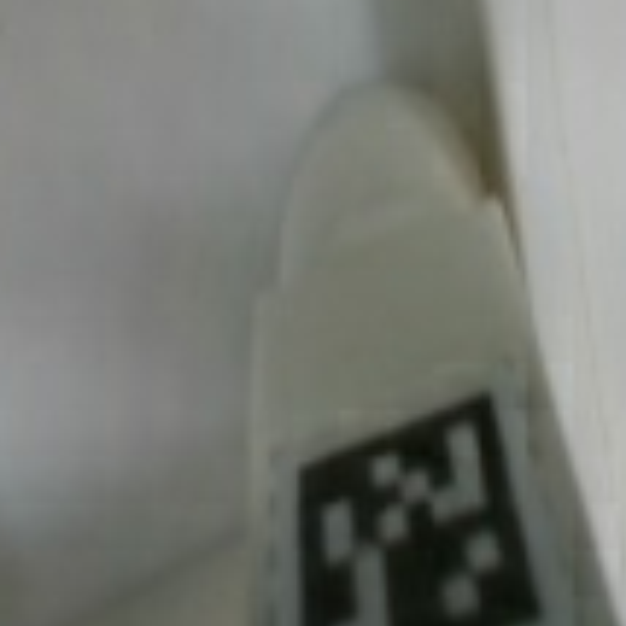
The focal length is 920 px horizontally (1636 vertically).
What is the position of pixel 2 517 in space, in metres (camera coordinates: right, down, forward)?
(-0.050, 0.018, 0.156)

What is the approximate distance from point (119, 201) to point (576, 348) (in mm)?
69

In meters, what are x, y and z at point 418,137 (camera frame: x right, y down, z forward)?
(0.015, -0.014, 0.128)

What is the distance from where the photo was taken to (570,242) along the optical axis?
11.6 centimetres

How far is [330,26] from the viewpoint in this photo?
0.14m

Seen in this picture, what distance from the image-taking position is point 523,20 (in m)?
0.11

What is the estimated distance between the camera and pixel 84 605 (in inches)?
6.25

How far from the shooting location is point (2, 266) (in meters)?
0.15

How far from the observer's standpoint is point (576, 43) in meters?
0.11

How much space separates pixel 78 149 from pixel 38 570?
0.04 m

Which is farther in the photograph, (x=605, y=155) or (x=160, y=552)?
(x=160, y=552)

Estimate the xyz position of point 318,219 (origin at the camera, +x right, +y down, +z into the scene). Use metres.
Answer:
(0.001, -0.007, 0.128)

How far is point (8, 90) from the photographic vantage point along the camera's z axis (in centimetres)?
13.9

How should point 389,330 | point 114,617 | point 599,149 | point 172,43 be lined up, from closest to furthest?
point 389,330, point 599,149, point 172,43, point 114,617

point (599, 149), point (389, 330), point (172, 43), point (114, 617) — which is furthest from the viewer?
point (114, 617)

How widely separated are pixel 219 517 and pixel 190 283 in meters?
0.02

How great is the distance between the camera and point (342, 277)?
99mm

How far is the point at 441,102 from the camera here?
137 millimetres

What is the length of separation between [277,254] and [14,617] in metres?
0.06

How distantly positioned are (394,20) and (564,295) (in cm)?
3.5

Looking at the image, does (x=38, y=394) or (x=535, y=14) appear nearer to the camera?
(x=535, y=14)
